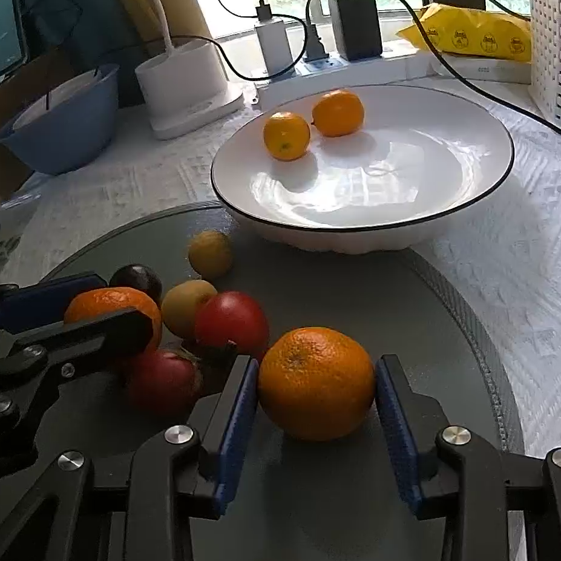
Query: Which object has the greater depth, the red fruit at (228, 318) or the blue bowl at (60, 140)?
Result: the blue bowl
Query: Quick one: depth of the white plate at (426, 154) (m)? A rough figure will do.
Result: Roughly 0.22 m.
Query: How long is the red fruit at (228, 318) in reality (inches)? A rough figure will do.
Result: It's about 1 in long.
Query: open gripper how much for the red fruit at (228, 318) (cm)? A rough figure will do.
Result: roughly 2 cm
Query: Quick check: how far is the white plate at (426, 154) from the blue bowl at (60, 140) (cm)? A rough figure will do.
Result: My estimate is 35 cm.
